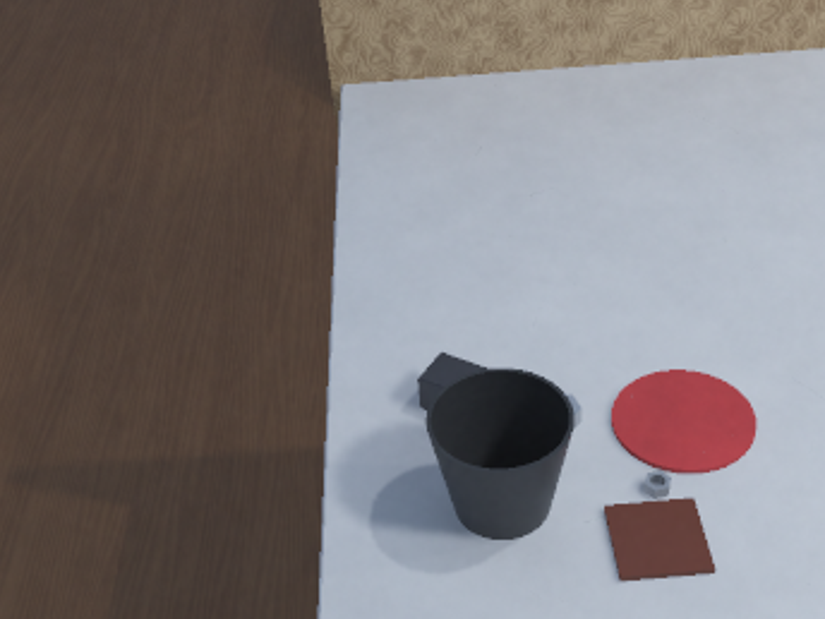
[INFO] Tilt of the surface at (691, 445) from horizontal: 0 degrees
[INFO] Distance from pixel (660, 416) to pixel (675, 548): 11.8 centimetres
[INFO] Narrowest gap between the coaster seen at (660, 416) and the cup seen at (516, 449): 6.3 centimetres
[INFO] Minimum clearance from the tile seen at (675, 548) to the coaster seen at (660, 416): 2.4 centimetres
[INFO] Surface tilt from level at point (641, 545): 0 degrees
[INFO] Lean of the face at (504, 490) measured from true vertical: 10 degrees
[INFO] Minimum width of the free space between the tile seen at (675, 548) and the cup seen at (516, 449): 3.3 centimetres
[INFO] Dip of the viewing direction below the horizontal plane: 39 degrees
